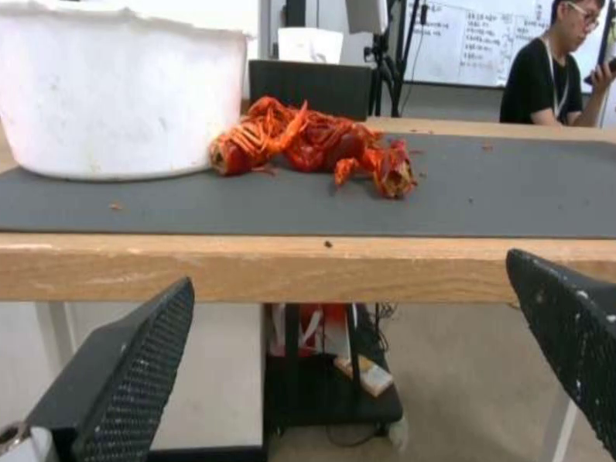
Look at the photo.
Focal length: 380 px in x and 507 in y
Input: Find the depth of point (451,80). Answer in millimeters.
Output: 2528 millimeters
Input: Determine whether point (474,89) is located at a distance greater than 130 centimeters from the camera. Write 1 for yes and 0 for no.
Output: 1
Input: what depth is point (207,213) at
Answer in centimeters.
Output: 24.1 centimeters
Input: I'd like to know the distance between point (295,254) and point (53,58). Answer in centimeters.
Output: 19.6 centimeters
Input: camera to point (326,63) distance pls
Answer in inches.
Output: 27.5 inches
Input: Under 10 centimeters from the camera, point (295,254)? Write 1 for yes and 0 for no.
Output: 0
